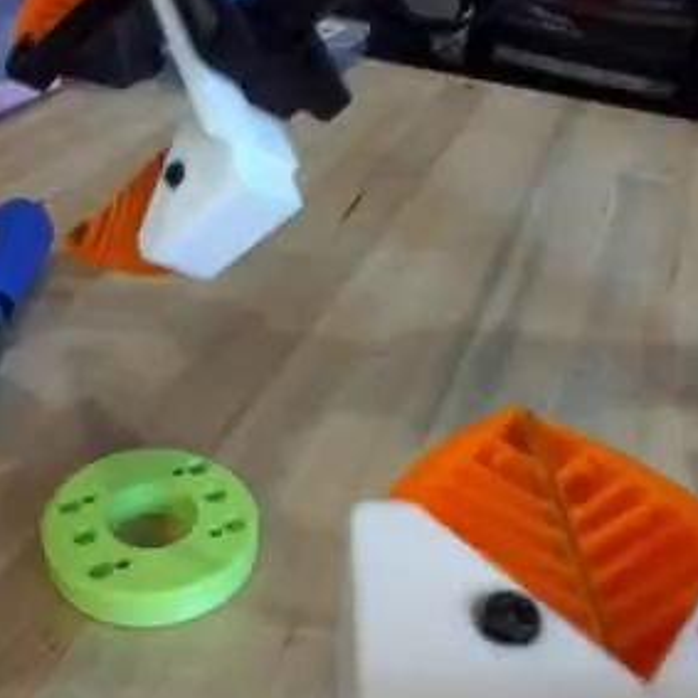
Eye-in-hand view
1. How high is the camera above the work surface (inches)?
11.3
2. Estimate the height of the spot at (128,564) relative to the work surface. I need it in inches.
0.8
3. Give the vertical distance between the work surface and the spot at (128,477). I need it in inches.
0.8
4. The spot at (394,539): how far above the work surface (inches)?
8.4
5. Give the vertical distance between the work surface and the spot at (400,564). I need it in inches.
8.4
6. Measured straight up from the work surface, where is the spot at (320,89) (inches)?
7.0
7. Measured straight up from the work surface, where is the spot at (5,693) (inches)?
0.0
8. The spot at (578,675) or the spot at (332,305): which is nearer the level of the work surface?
spot at (332,305)
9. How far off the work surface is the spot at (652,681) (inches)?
8.5
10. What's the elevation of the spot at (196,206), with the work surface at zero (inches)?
5.4
